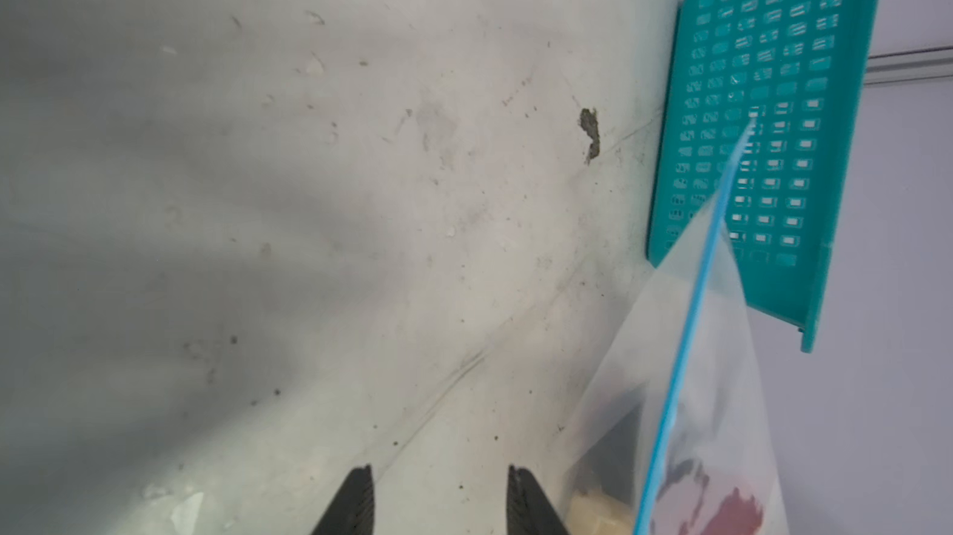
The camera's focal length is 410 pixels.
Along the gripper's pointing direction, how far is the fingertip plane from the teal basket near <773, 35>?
about 0.218 meters

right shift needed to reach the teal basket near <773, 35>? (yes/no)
yes

